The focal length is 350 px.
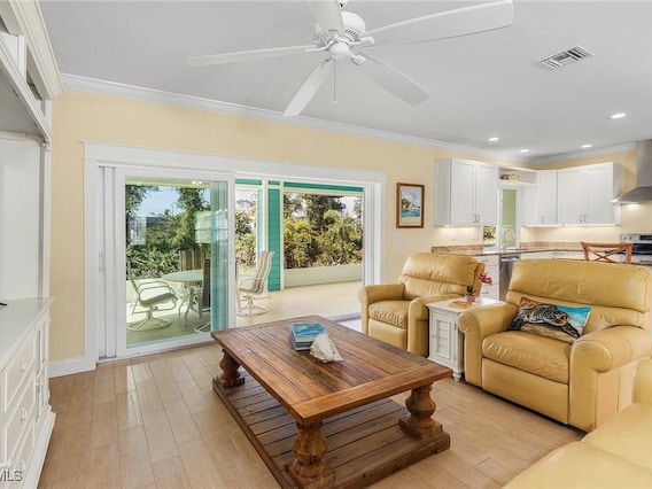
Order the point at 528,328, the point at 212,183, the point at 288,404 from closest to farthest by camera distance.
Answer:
1. the point at 288,404
2. the point at 528,328
3. the point at 212,183

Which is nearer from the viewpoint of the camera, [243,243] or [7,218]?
[7,218]

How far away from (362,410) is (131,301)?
249 cm

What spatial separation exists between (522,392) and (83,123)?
4.16 m

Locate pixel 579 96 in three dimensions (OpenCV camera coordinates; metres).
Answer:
(2.58, -1.51, 3.73)

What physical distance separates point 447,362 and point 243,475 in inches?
76.6

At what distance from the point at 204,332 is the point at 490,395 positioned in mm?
2862

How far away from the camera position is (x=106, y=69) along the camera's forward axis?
2.88 metres

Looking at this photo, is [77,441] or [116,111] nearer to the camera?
[77,441]

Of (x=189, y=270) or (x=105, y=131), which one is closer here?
(x=105, y=131)

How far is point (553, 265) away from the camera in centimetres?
296

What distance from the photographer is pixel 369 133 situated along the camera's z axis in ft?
16.0

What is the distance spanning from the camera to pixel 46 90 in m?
2.14

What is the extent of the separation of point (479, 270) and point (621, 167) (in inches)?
167

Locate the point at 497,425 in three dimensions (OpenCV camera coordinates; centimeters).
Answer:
(111, 117, 234)

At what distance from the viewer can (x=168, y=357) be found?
3434mm

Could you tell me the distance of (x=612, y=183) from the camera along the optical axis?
580 cm

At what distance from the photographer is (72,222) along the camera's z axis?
3.05 m

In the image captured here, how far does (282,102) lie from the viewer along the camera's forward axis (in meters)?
3.74

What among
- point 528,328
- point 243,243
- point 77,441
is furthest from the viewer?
point 243,243

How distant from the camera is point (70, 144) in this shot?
3024 mm

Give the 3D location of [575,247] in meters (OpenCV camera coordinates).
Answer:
(4.51, 0.05, 6.60)

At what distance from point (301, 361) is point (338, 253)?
21.1 feet
